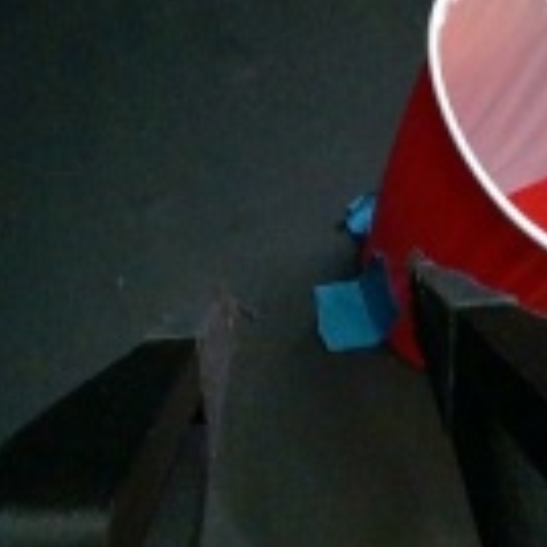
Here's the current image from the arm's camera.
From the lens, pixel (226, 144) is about 12.5 in away.
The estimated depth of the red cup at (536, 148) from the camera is 10.6 in.
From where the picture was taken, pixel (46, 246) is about 11.0 in away.
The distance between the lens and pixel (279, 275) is 11.7 in.
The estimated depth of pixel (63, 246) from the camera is 11.1 in.
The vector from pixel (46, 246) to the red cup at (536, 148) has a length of 8.4 in.
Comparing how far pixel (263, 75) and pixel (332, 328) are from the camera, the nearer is pixel (332, 328).
